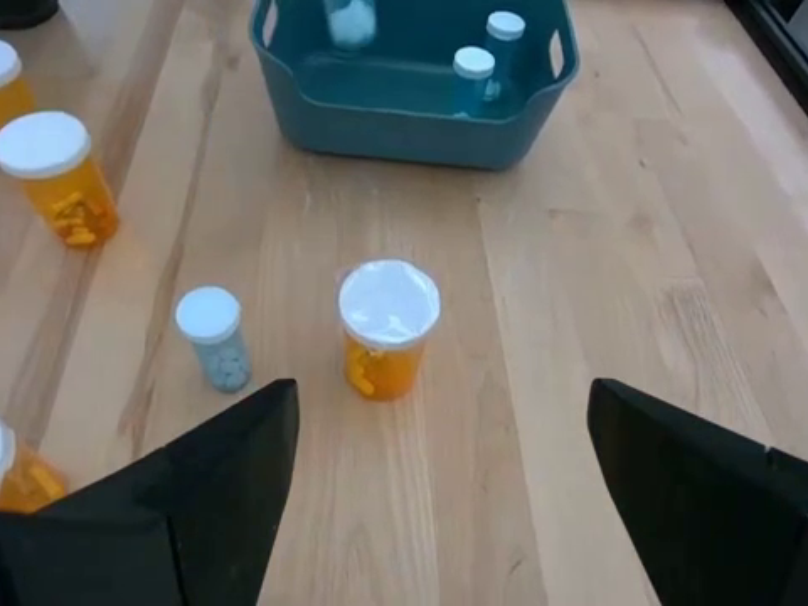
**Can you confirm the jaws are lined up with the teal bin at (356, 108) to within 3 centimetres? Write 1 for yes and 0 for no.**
0

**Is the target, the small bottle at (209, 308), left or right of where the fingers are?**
left

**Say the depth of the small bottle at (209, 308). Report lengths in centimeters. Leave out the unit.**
23.6

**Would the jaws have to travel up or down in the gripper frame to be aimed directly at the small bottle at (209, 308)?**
down

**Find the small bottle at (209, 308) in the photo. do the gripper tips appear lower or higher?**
lower

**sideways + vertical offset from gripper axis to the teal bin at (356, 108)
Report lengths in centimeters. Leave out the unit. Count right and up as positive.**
[-3.2, 5.2]

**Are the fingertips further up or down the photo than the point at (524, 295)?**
down

